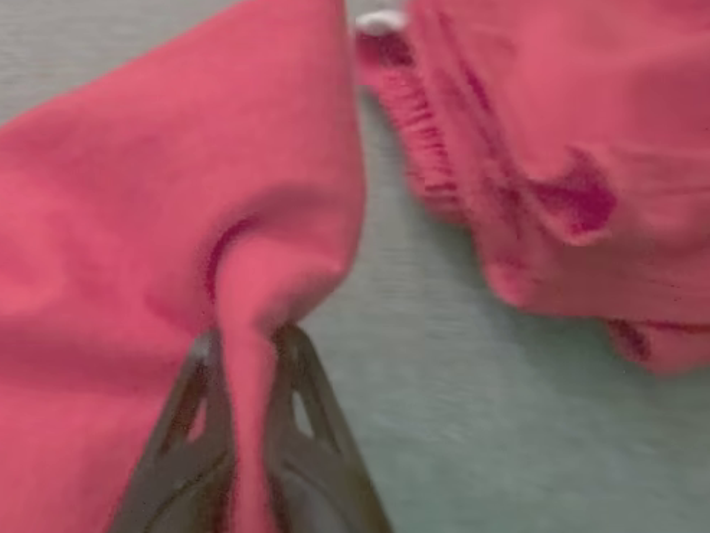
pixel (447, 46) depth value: 0.18m
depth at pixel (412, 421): 0.17m
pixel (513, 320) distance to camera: 0.19m
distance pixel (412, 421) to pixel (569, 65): 0.09m
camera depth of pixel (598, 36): 0.19m
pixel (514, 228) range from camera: 0.17m
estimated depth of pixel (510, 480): 0.17m
